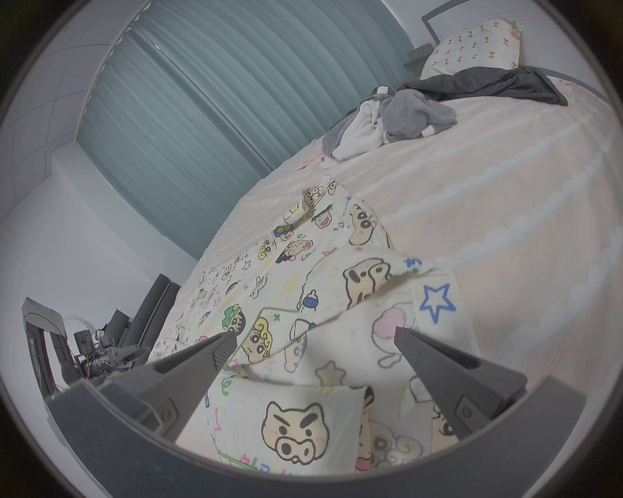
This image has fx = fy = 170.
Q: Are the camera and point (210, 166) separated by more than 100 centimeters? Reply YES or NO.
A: YES
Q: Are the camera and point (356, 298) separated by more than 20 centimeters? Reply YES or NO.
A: NO
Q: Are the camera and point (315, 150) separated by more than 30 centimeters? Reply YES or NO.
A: YES
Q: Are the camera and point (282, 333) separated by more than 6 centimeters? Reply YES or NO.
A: YES
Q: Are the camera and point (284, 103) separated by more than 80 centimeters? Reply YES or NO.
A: YES
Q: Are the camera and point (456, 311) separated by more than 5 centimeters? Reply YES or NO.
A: YES
